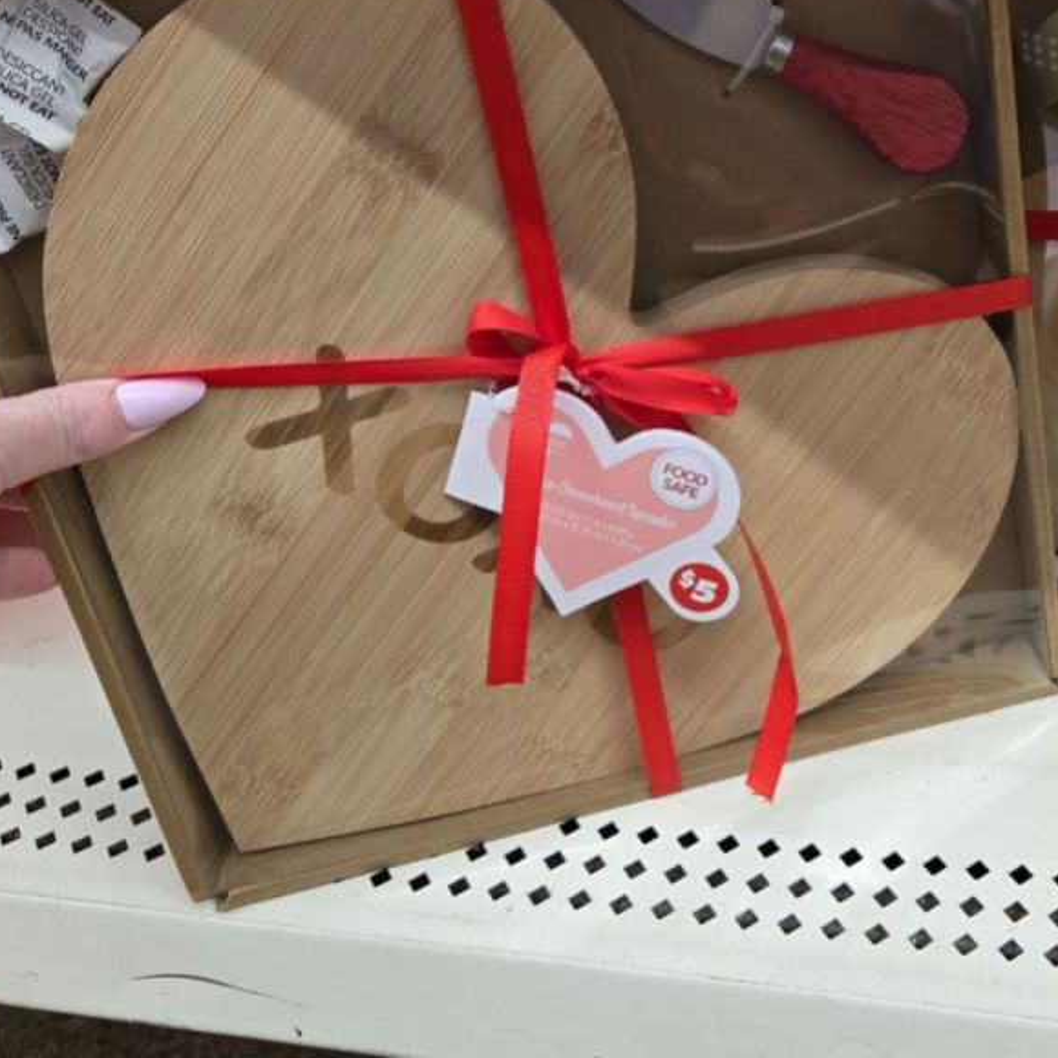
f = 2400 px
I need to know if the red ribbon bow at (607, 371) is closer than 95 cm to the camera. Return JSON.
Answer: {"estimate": true}
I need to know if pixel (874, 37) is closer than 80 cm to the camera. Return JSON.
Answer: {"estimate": true}
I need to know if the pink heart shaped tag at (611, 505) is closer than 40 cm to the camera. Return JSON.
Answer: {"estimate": false}
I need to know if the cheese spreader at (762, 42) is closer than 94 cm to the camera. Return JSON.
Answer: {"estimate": true}
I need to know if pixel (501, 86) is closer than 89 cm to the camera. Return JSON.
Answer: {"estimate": true}
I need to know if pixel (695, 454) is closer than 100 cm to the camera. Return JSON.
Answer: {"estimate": true}
